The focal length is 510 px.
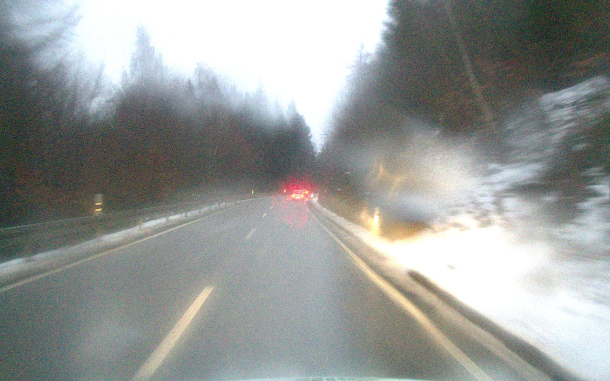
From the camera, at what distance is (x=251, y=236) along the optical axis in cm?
1687

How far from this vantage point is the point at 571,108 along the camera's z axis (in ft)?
54.1

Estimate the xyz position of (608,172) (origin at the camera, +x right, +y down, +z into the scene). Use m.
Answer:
(5.87, -0.27, 10.08)

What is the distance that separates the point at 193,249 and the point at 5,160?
14.4 m

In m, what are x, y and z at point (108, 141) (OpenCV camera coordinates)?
(-16.24, -3.57, 41.42)

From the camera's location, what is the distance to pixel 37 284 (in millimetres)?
8120

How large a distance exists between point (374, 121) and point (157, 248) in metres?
31.0

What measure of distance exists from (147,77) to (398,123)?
2605 cm

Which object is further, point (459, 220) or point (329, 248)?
point (329, 248)

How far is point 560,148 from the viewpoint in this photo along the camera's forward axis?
486 inches

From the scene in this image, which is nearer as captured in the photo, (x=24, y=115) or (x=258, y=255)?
(x=258, y=255)

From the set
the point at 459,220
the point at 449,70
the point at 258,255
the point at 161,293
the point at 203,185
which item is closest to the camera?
the point at 161,293

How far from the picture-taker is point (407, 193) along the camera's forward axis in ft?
48.6

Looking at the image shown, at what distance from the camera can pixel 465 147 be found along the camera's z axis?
21330mm

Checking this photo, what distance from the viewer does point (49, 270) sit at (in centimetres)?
930

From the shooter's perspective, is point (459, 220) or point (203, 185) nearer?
point (459, 220)

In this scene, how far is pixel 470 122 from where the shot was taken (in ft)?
63.7

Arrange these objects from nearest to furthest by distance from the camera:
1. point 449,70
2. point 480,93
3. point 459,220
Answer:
point 459,220 < point 480,93 < point 449,70

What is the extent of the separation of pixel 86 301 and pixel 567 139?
1060 cm

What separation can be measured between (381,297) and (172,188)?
3542 cm

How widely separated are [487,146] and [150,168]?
23.0 m

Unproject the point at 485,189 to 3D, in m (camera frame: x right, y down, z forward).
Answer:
(4.53, 0.04, 13.20)

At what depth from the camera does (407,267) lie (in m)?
10.9
